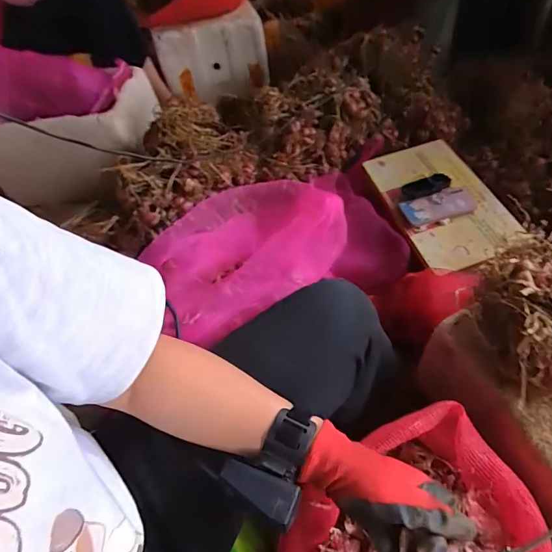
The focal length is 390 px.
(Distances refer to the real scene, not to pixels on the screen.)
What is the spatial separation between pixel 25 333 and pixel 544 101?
4.492 ft

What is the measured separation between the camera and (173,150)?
3.499ft

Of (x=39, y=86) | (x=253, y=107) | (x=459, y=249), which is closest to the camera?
(x=459, y=249)

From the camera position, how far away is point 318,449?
0.33m

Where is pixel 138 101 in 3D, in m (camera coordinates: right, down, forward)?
(-0.416, -0.535, 1.294)

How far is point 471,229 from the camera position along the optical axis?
2.762 ft

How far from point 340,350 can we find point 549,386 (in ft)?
0.92

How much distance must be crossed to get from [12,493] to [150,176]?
890 millimetres

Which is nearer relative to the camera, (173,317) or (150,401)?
(150,401)

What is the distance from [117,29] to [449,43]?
108.1cm

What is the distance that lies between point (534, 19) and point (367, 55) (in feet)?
2.01

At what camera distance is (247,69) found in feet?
5.23

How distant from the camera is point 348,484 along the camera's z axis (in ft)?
1.02

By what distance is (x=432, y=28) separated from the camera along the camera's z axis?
51.39 inches

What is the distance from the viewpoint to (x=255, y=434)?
339 mm

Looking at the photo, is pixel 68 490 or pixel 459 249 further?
pixel 459 249

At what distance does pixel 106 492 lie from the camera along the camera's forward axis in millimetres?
289

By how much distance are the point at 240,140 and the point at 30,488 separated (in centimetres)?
99.4

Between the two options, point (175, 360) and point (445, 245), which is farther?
point (445, 245)

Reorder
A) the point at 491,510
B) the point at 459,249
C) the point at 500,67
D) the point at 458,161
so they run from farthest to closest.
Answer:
1. the point at 500,67
2. the point at 458,161
3. the point at 459,249
4. the point at 491,510

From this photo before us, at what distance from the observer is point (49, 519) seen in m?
0.23

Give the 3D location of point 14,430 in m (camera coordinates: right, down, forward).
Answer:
(-0.143, 0.086, 0.227)

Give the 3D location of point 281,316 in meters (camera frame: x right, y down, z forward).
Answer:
(0.008, 0.045, 0.413)
